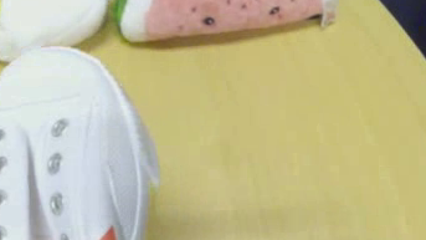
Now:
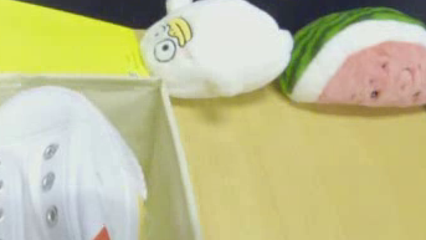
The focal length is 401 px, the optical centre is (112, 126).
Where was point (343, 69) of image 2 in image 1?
[156, 3]
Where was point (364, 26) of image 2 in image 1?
out of view
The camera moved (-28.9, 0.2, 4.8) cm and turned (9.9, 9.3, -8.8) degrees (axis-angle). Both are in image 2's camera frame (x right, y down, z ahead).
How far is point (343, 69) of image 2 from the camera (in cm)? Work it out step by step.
Match in image 1: (156, 3)
Lens distortion: too large to triangulate
Estimated depth ≈ 43.4 cm
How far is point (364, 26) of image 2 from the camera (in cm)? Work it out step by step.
Match in image 1: out of view, so can't triangulate
Estimated depth ≈ 42.2 cm
